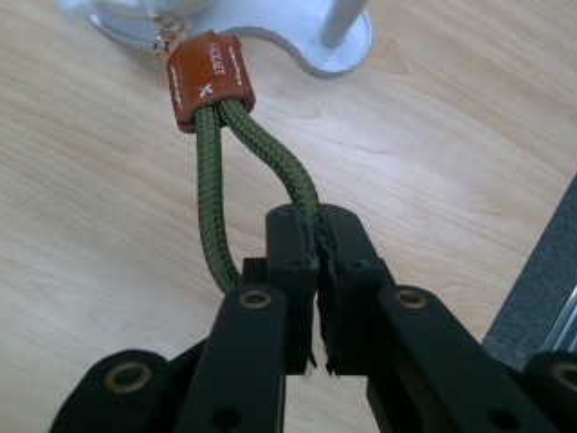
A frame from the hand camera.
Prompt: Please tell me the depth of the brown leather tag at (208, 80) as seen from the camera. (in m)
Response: The depth is 0.119 m.

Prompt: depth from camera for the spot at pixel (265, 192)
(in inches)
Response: About 12.2 in.

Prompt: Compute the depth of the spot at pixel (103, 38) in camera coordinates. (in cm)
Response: Looks like 29.0 cm.

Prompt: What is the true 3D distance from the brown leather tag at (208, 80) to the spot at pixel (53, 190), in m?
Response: The distance is about 0.239 m.

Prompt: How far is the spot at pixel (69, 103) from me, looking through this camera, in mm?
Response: Its depth is about 292 mm.

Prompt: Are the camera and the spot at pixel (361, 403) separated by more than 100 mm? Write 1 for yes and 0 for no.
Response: 1

